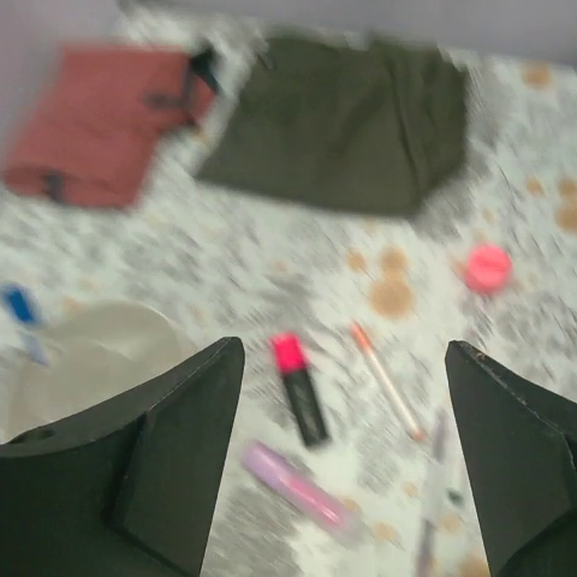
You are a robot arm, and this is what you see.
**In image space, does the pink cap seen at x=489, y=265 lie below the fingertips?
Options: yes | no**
no

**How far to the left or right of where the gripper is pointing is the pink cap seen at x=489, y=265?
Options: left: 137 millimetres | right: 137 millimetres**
right: 137 millimetres

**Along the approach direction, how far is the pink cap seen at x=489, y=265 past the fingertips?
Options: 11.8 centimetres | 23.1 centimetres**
23.1 centimetres

